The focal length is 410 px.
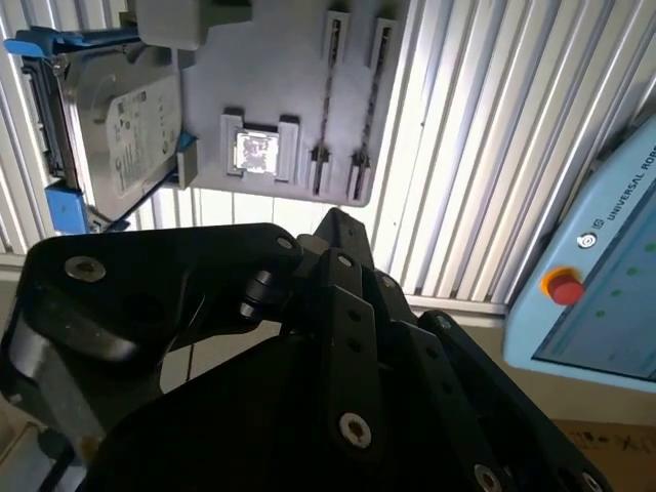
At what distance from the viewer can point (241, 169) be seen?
14.00 inches

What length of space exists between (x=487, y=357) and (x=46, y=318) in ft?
0.330

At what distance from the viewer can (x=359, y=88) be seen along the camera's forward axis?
0.326m

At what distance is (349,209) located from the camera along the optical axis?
15.48 inches

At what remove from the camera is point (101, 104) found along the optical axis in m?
0.220

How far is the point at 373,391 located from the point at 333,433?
1.4cm

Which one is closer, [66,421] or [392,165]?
[66,421]

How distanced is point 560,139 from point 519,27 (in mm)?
105

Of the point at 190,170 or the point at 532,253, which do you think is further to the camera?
the point at 532,253

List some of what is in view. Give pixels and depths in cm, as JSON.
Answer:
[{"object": "processor", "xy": [257, 152], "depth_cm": 34.4}, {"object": "ram", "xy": [326, 98], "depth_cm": 33.1}]

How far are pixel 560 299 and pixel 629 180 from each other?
120 mm

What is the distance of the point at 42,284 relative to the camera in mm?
66

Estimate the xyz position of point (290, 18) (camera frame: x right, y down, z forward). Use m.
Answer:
(-0.027, -0.169, 0.301)

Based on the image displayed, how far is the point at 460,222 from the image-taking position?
40.0cm

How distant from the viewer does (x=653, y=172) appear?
1.101 feet

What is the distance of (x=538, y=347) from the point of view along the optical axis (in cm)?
44.2

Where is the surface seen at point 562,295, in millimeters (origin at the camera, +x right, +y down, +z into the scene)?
(221, 47, 379)
